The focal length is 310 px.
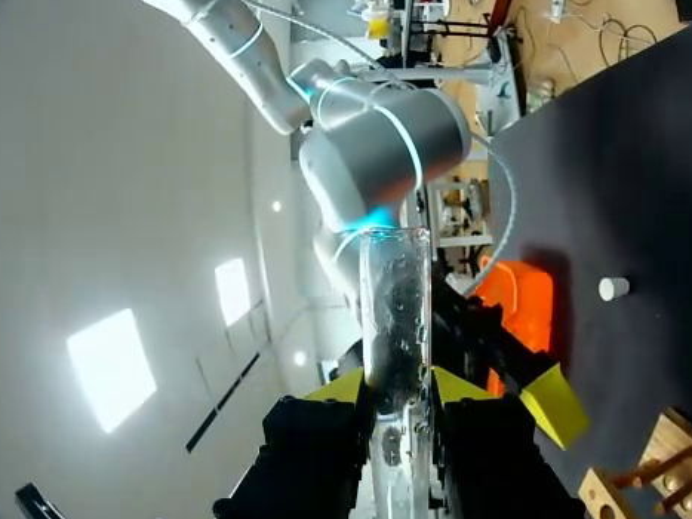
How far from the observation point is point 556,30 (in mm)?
1044

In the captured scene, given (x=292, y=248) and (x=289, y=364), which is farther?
(x=292, y=248)

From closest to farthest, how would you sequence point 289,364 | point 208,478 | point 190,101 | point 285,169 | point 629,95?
1. point 629,95
2. point 208,478
3. point 190,101
4. point 289,364
5. point 285,169

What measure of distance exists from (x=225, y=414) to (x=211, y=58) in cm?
356.6

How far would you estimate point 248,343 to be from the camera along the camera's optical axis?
3.414 meters

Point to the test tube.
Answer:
[394, 298]

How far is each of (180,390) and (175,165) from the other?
1802mm

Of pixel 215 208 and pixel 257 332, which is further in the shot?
pixel 257 332

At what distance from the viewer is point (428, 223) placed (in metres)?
1.659

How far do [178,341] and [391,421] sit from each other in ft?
8.468

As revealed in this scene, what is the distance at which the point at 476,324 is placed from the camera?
0.177 meters

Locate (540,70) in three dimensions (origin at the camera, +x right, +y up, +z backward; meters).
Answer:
(1.086, 1.121, -1.334)

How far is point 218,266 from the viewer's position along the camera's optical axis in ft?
9.852

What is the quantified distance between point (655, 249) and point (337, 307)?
17.774 feet

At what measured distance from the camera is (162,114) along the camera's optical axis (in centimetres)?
204.9

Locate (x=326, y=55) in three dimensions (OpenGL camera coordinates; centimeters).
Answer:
(-49.8, 373.7, -494.8)

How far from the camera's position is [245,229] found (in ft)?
12.160

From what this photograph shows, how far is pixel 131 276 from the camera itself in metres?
1.783
